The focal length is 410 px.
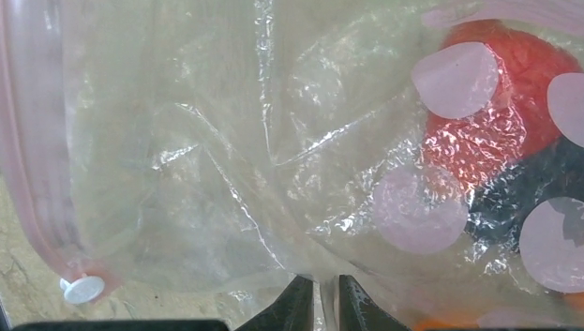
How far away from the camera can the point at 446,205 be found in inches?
4.70

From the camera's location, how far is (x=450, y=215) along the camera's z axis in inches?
4.69

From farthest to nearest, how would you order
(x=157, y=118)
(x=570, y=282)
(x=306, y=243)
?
1. (x=157, y=118)
2. (x=306, y=243)
3. (x=570, y=282)

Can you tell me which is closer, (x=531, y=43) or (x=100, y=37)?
(x=531, y=43)

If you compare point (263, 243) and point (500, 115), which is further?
point (263, 243)

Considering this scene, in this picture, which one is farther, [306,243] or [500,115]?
[306,243]

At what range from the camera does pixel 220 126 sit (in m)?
0.202

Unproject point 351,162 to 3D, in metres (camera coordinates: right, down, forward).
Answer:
(0.027, -0.001, 0.182)

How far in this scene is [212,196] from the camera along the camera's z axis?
20.4 cm

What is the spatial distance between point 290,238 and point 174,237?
2.35 inches

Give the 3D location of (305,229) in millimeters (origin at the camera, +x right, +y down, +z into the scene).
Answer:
(6, 29, 187)

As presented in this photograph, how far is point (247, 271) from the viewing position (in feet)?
0.665

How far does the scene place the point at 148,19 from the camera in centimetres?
20.6

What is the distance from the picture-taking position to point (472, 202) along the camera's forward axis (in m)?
0.119

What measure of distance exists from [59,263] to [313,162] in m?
0.141

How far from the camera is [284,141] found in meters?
0.194

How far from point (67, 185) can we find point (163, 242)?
5.7cm

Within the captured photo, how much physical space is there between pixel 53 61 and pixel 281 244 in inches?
5.72

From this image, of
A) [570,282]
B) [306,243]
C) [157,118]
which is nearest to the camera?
[570,282]

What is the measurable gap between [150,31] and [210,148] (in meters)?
0.064

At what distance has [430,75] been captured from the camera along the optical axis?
4.82 inches

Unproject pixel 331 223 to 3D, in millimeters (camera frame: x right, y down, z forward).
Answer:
(18, 26, 181)

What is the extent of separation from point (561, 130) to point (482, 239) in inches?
1.57
